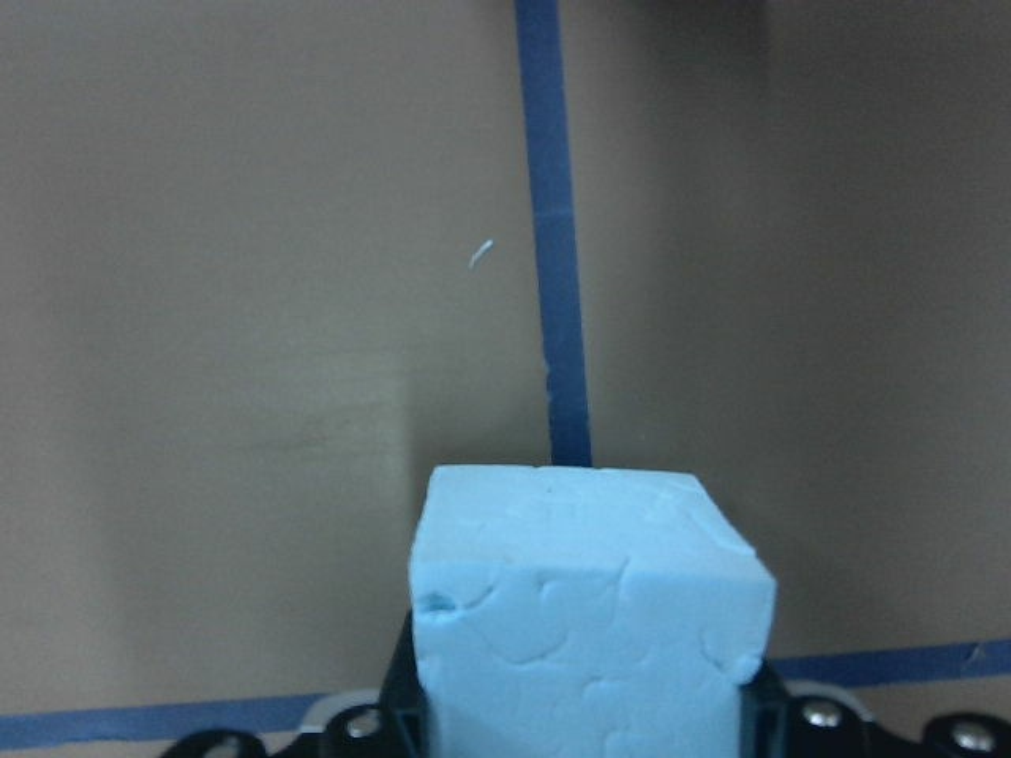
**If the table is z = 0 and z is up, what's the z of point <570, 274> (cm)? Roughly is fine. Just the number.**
0

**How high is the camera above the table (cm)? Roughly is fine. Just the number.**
17

